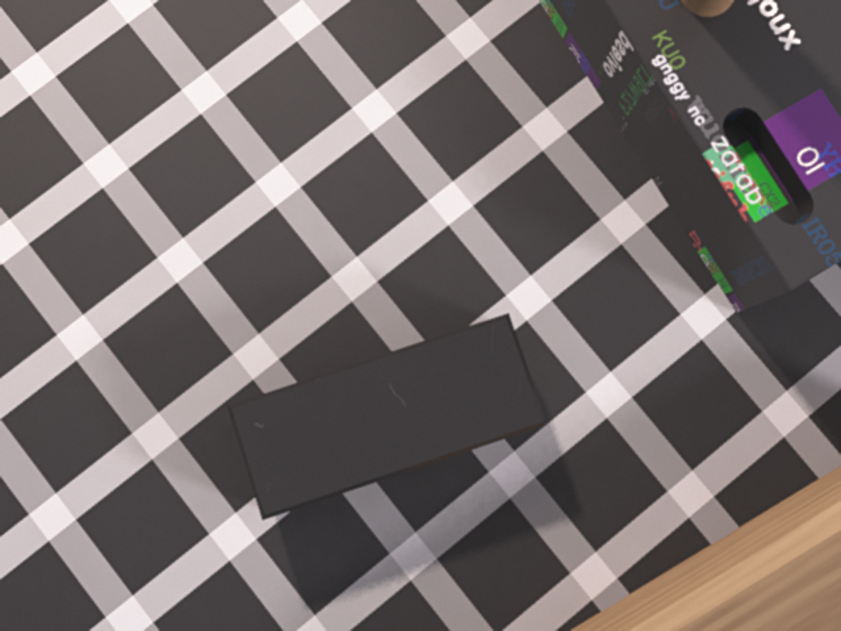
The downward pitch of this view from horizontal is 83 deg.
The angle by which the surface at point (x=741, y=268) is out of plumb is 0 deg.
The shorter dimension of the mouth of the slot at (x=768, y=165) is 0.4 inches.
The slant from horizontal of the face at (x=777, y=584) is 0 deg.
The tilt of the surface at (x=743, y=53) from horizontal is 0 deg.
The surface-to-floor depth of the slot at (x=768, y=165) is 0.4 inches.
